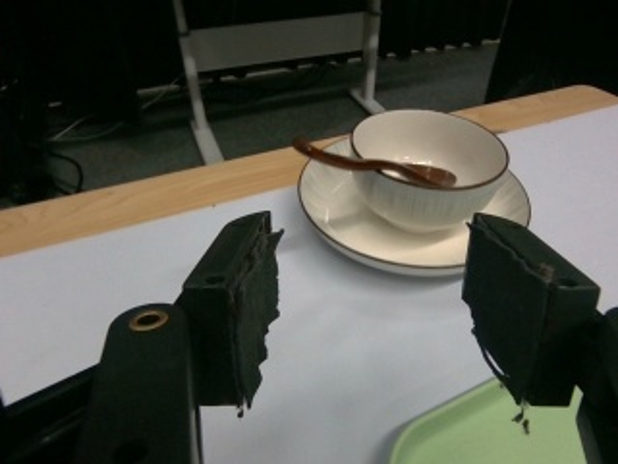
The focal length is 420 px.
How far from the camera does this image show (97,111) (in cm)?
172.0

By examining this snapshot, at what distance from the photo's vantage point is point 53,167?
5.195 ft

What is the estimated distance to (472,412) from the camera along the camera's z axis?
221 millimetres

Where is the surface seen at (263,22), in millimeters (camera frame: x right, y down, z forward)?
(-172, -807, 1620)

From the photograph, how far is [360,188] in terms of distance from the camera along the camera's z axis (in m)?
0.308

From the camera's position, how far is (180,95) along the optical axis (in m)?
2.026

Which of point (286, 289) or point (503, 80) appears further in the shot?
point (503, 80)

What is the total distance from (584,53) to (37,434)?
4.748ft

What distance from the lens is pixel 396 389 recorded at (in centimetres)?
23.8

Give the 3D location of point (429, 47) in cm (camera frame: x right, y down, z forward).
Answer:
(70.3, -107.2, 239.3)

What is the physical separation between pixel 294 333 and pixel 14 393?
0.161m

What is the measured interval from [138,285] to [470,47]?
2.748 meters

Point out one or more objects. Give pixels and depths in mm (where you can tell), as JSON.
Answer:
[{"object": "bowl", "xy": [418, 205], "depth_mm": 273}, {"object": "spoon", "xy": [348, 161]}, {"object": "saucer", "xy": [358, 232], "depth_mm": 328}]

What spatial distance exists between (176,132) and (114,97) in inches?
10.47

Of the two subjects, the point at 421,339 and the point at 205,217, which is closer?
the point at 421,339

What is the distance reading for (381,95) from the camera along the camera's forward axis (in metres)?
2.015

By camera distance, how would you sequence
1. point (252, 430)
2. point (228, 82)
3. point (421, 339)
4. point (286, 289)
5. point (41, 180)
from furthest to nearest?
point (228, 82)
point (41, 180)
point (286, 289)
point (421, 339)
point (252, 430)

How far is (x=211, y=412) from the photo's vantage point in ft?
0.759
